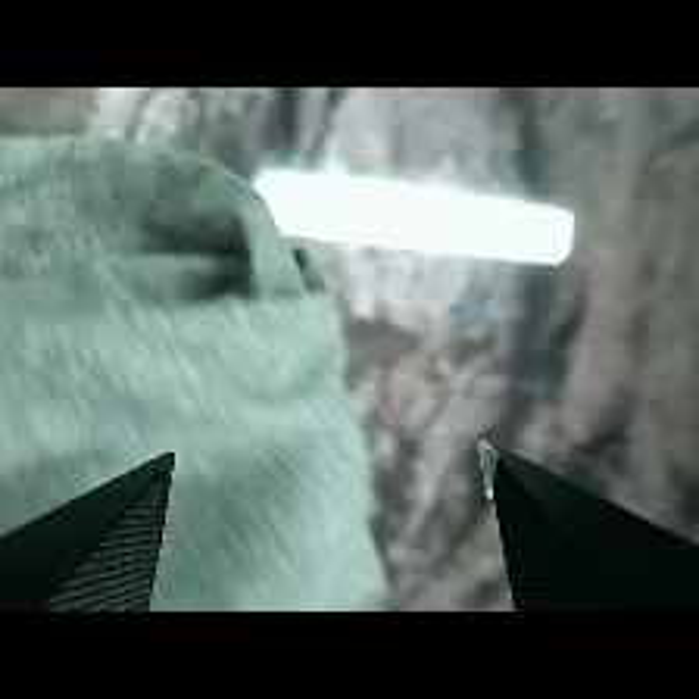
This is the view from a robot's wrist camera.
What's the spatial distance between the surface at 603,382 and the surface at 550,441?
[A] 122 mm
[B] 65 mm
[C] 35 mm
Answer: [C]
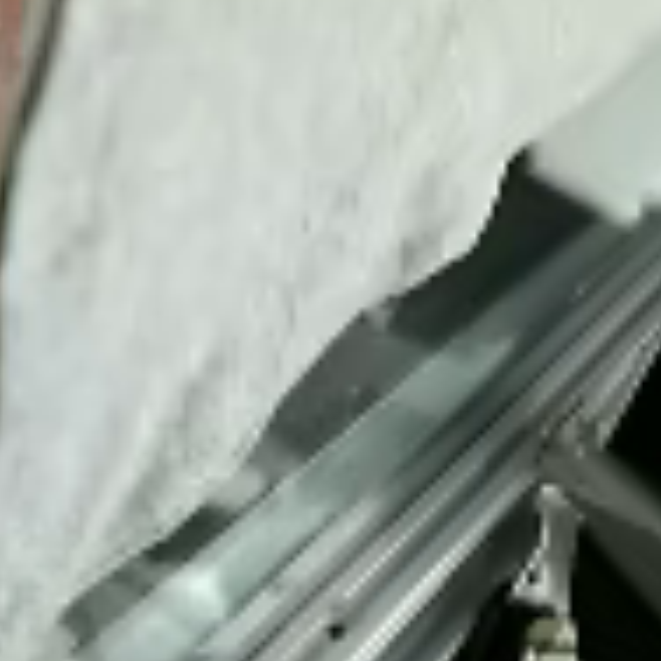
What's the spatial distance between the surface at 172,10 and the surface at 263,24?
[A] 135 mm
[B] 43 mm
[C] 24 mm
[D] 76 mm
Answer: [C]
